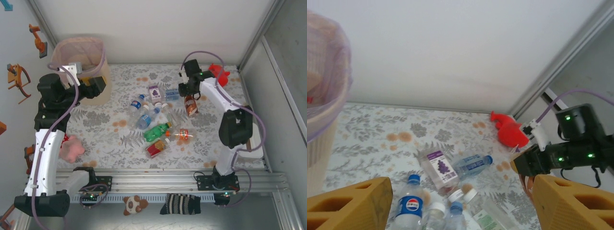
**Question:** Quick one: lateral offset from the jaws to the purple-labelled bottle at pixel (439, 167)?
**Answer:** left 5.8 cm

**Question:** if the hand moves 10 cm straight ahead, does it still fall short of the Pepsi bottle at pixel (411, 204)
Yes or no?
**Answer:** yes

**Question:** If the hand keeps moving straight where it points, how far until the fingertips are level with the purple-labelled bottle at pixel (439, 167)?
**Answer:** approximately 33.4 cm

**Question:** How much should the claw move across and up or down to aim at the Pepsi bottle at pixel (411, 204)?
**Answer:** left 10.3 cm, down 26.8 cm

